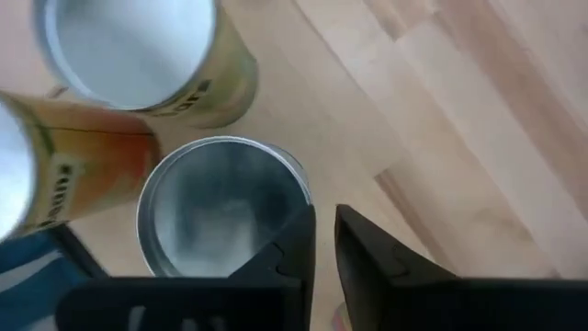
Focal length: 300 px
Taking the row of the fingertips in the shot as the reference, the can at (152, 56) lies above it.
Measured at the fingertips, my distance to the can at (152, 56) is 90 mm.
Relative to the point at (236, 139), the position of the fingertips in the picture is lower.
